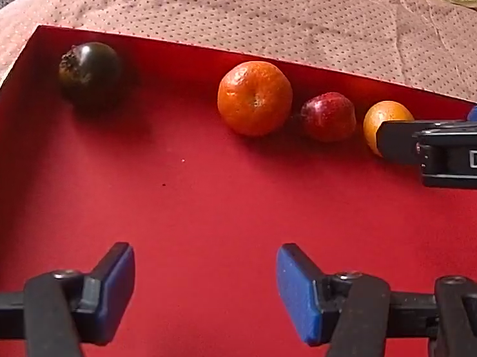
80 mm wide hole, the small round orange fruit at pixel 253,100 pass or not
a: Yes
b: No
a: Yes
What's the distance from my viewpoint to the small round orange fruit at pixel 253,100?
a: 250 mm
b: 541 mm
a: 250 mm
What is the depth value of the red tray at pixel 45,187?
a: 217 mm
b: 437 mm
a: 217 mm
